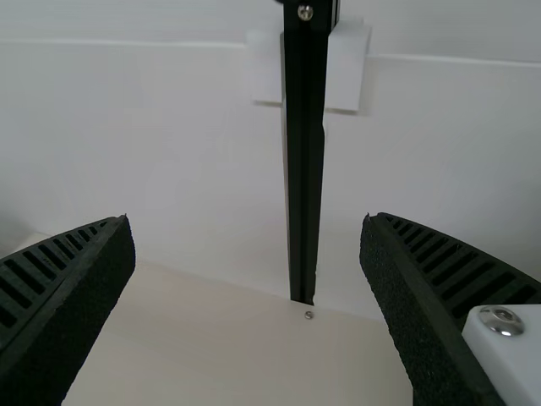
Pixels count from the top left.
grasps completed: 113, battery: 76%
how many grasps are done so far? 113 grasps
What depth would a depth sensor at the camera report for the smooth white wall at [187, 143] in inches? 15.4 inches
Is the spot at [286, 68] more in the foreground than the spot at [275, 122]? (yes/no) yes
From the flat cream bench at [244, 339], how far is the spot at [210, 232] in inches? 6.9 inches
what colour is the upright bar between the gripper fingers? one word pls Black
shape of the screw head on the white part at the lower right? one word Round
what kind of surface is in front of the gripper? A plain, pale flat surface with a white wall behind it.
